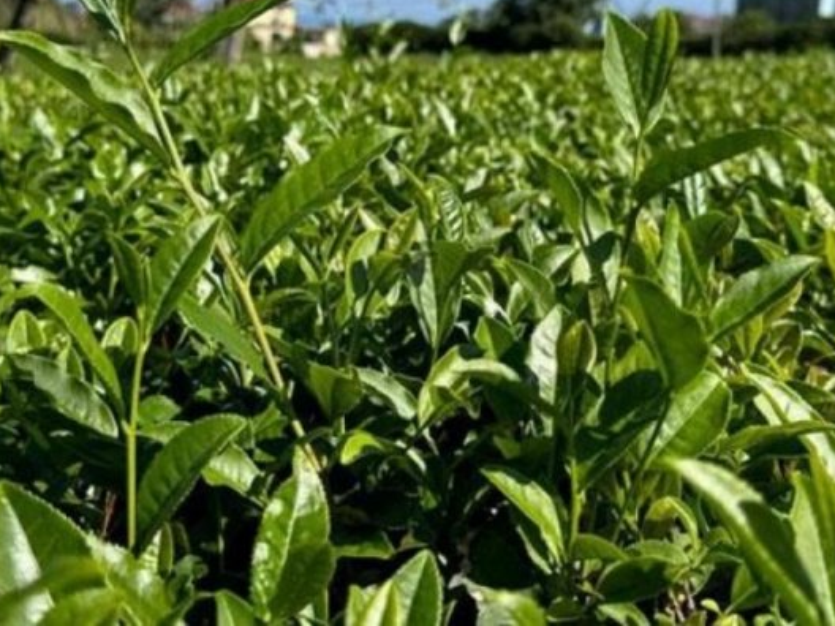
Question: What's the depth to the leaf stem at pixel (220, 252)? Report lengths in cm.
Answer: roughly 82.3 cm

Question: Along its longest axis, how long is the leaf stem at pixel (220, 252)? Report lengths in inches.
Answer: roughly 7.3 in

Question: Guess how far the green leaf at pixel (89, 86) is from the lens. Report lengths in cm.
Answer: roughly 77.3 cm

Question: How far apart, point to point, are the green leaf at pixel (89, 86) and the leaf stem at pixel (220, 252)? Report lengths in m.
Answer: roughly 0.092 m

